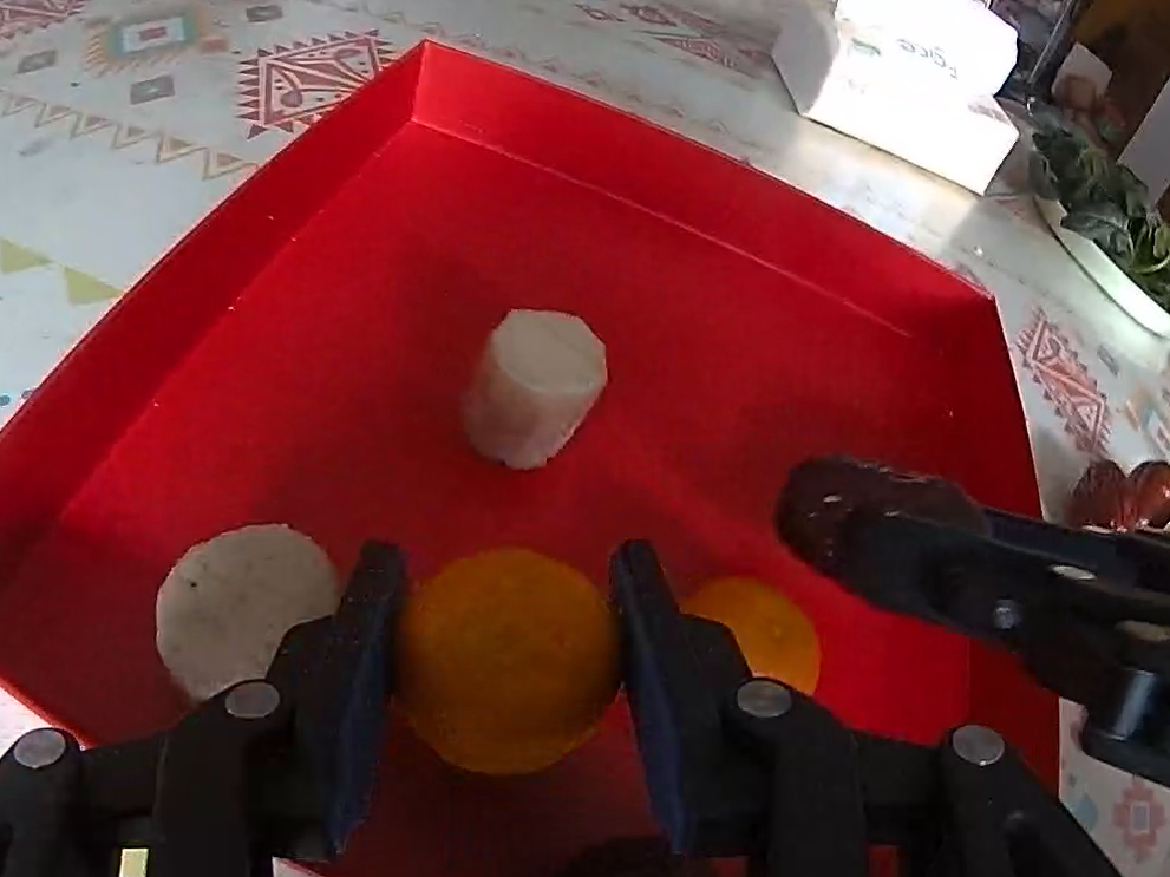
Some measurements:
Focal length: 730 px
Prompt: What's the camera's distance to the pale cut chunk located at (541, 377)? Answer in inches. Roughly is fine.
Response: 6 inches

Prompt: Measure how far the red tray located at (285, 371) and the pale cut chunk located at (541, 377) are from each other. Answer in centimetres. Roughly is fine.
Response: 7 centimetres

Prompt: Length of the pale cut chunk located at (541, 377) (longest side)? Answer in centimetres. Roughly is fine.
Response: 4 centimetres

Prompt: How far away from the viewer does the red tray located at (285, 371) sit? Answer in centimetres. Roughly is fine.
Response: 18 centimetres

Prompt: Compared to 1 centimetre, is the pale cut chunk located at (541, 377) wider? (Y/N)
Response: Y

